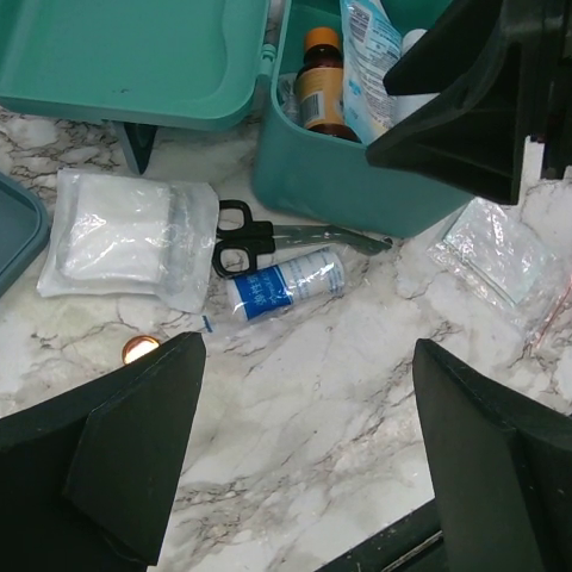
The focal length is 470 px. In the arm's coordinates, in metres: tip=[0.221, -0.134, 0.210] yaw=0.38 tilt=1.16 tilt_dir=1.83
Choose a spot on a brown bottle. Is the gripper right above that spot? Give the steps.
Brown bottle: at (318, 84)
Spot straight below the gripper: (239, 389)
Gap right in the image: about 0.040 m
Gap up in the image: about 0.212 m
Image right, in the arm's axes = (cos(yaw), sin(yaw)) = (cos(0.38), sin(0.38)) = (0.929, 0.371)
Image up, in the arm's axes = (-sin(yaw), cos(yaw)) = (-0.371, 0.929)
Move = gap right * image right + gap up * image up = 0.040 * (0.929, 0.371) + 0.212 * (-0.371, 0.929) = (-0.041, 0.212) m
New position = tip + move = (0.221, -0.134) + (-0.041, 0.212) = (0.180, 0.078) m
Length of the move = sqrt((-0.041)^2 + 0.212^2) = 0.216 m
Lined up (within 0.02 m)? 0.216 >= 0.02, so no
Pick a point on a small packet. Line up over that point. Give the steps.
Small packet: at (128, 235)
Spot straight below the gripper: (239, 389)
Gap right in the image: about -0.082 m
Gap up in the image: about 0.097 m
Image right, in the arm's axes = (cos(yaw), sin(yaw)) = (cos(0.38), sin(0.38)) = (0.929, 0.371)
Image up, in the arm's axes = (-sin(yaw), cos(yaw)) = (-0.371, 0.929)
Move = gap right * image right + gap up * image up = -0.082 * (0.929, 0.371) + 0.097 * (-0.371, 0.929) = (-0.112, 0.060) m
New position = tip + move = (0.221, -0.134) + (-0.112, 0.060) = (0.109, -0.074) m
Length of the move = sqrt((-0.112)^2 + 0.060^2) = 0.127 m
Lined up before moving (within 0.02 m)? 0.127 >= 0.02, so no
